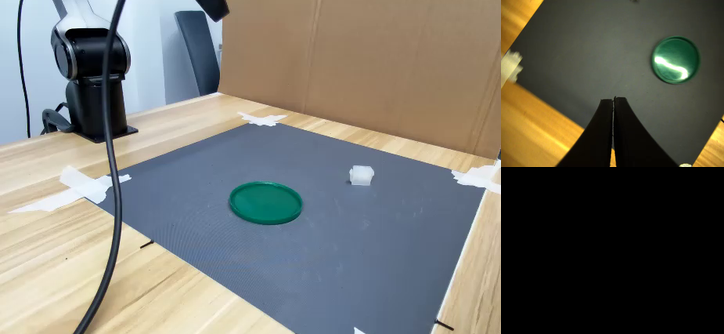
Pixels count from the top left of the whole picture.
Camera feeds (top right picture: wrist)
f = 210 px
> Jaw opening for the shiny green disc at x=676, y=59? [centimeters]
The real-world width of the shiny green disc at x=676, y=59 is close to 7.8 cm.
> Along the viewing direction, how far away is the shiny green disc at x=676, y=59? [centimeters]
The shiny green disc at x=676, y=59 has a depth from the camera of 33.8 cm.
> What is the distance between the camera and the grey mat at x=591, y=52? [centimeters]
The grey mat at x=591, y=52 has a depth from the camera of 33.9 cm.
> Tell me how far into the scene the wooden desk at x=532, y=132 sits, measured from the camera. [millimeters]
The z-distance from the camera to the wooden desk at x=532, y=132 is 329 mm.
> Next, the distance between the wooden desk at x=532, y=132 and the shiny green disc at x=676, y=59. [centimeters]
Taking depth into account, the wooden desk at x=532, y=132 and the shiny green disc at x=676, y=59 are 25.1 cm apart.
